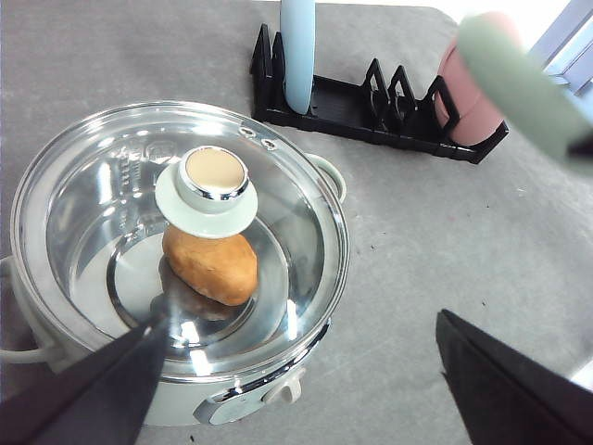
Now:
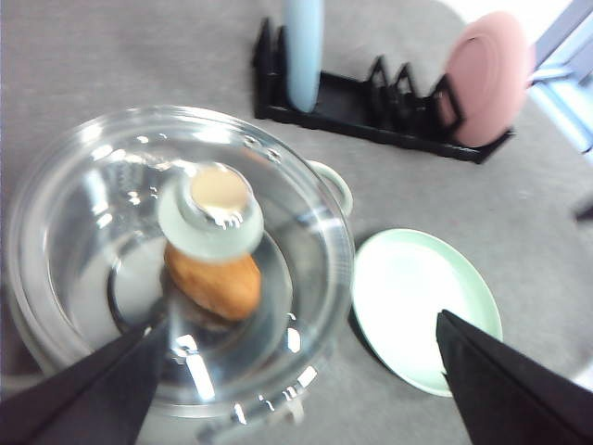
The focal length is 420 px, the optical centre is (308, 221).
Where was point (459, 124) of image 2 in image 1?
[452, 124]
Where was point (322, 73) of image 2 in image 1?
[318, 77]
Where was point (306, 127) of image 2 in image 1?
[303, 129]
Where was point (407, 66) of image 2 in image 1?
[400, 69]
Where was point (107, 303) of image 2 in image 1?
[108, 292]
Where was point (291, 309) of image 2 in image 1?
[288, 295]
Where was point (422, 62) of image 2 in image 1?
[417, 68]
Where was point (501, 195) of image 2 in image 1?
[498, 192]
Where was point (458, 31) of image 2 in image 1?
[452, 35]
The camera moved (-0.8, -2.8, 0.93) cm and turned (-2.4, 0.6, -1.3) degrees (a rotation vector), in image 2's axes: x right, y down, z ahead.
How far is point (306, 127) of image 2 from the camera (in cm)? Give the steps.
In image 1: (303, 129)
Lens distortion: small
With the camera's turn undone = (303, 129) rotated by (2.4, -0.6, 1.3) degrees = (301, 110)
Disparity in y = 110 - 127 = -17 px
Pixels from centre = 110 - 221 = -111 px
Depth = (focal length * move down - pixels from centre * move ahead) / disparity = (420 * (-2.8) - (-111) * 0.93) / (-17) = (-1176 - (-103.23)) / (-17) = -1072.77 / (-17) = 63.1 cm
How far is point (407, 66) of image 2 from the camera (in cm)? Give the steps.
In image 1: (400, 69)
Lens distortion: small
With the camera's turn undone = (400, 69) rotated by (2.4, -0.6, 1.3) degrees = (401, 51)
Disparity in y = 51 - 66 = -15 px
Pixels from centre = 51 - 221 = -170 px
Depth = (focal length * move down - pixels from centre * move ahead) / disparity = (420 * (-2.8) - (-170) * 0.93) / (-15) = (-1176 - (-158.1)) / (-15) = -1017.9 / (-15) = 67.9 cm
